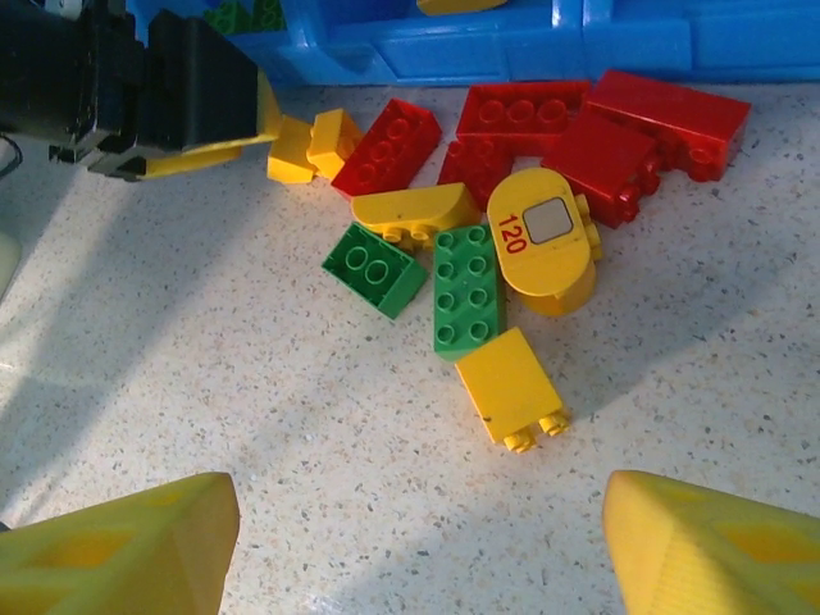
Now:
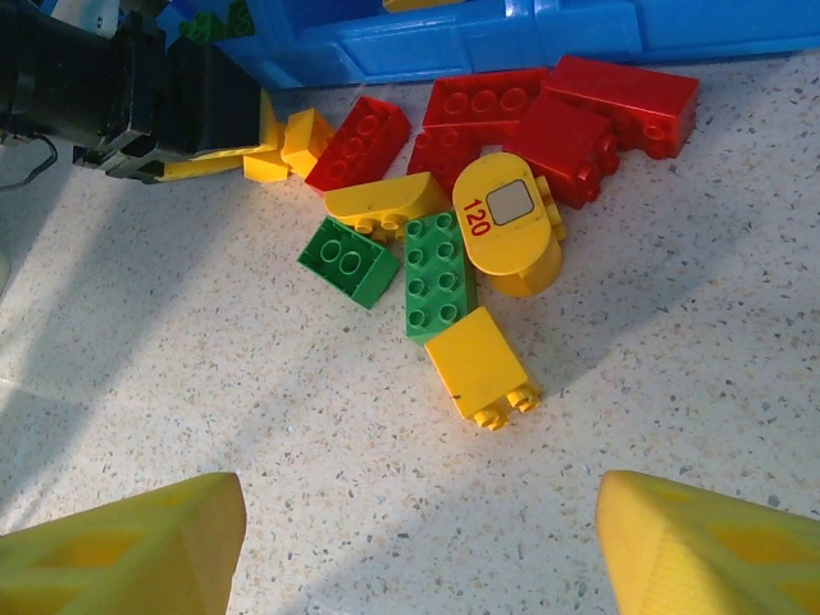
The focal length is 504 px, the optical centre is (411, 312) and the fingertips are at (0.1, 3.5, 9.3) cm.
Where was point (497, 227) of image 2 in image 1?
[534, 245]
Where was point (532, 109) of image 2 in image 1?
[572, 123]
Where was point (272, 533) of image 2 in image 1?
[287, 542]
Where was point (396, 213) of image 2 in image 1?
[427, 223]
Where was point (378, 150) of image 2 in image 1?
[408, 156]
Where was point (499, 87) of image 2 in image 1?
[537, 98]
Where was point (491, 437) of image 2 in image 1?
[517, 458]
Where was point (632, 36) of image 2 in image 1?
[682, 54]
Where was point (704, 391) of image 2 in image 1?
[740, 425]
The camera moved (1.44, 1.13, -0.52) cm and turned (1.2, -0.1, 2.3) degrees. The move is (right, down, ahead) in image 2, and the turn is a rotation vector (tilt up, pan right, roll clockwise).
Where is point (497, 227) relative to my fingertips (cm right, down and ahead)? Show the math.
Same point in image 1: (534, 245)
Lens distortion: small
Corrected for the turn = (534, 245) rotated by (-1.2, 0.1, -2.3) degrees = (532, 251)
Parallax in x = 532 - 497 = 35 px
Pixels from centre = 532 - 411 = 121 px
Depth = (focal length * move right - pixels from centre * move ahead) / parallax = (504 * 1.44 - 121 * (-0.52)) / 35 = (725.76 - (-62.92)) / 35 = 788.68 / 35 = 22.5 cm
Right of the camera = (x - centre x) * depth / focal length = (497 - 411) * 22.5 / 504 = 3.8 cm
Down from the camera = (y - centre y) * depth / focal length = (227 - 312) * 22.5 / 504 = -3.8 cm
Offset = (right, down, depth) - fingertips = (3.8, -3.8, 22.5) - (0.1, 3.5, 9.3) = (3.7, -7.3, 13.2) cm
Between the fingers? no
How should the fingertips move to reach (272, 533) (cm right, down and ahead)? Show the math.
Same point in image 1: (287, 542)
Lens distortion: small
Corrected for the turn = (287, 542) rotated by (-1.2, 0.1, -2.3) degrees = (296, 560)
Parallax in y = 560 - 533 = 27 px
Pixels from centre = 560 - 312 = 248 px
Depth = (focal length * move down - pixels from centre * move ahead) / parallax = (504 * 1.13 - 248 * (-0.52)) / 27 = (569.52 - (-128.96)) / 27 = 698.48 / 27 = 25.9 cm
Right of the camera ~ -7.3 cm
Down from the camera ~ 11.5 cm
Offset = (right, down, depth) - fingertips = (-7.3, 11.5, 25.9) - (0.1, 3.5, 9.3) = (-7.4, 8.0, 16.6) cm
Between the fingers? no
